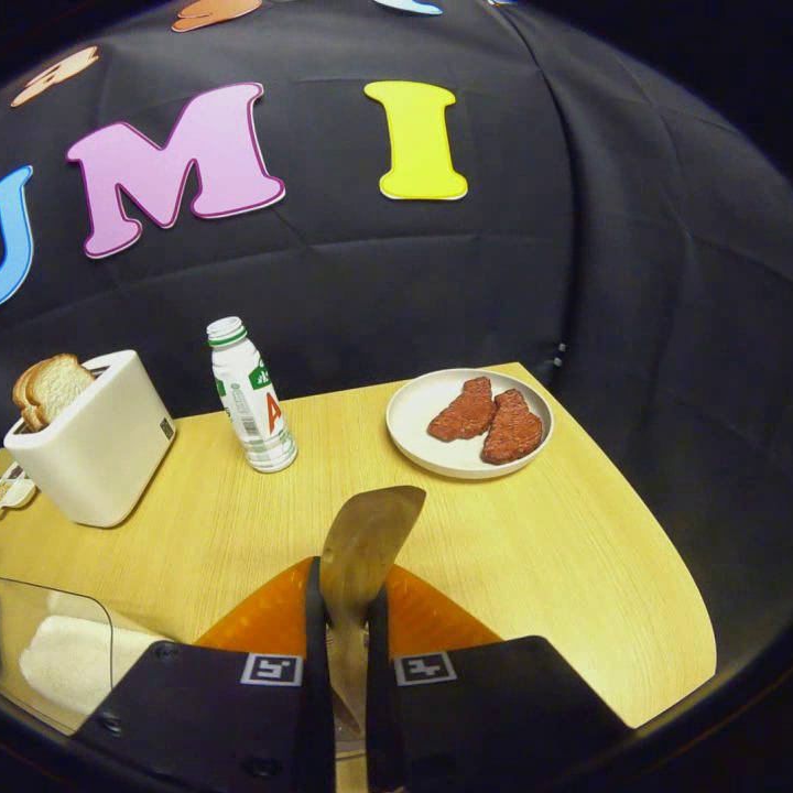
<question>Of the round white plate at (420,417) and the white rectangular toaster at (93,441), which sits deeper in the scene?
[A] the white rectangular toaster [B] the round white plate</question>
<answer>[B] the round white plate</answer>
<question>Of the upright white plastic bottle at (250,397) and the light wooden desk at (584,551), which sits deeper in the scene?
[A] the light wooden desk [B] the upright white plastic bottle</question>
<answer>[B] the upright white plastic bottle</answer>
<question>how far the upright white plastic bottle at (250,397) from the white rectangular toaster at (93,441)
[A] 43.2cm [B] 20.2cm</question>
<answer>[B] 20.2cm</answer>
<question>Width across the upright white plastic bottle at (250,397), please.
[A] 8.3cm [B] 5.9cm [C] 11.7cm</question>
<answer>[B] 5.9cm</answer>
